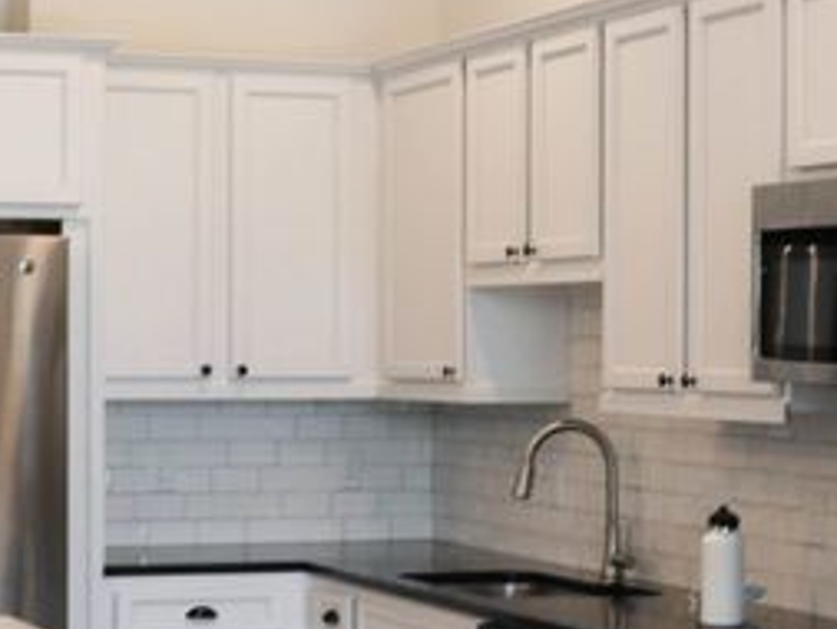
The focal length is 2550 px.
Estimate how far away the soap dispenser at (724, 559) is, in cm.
516.4
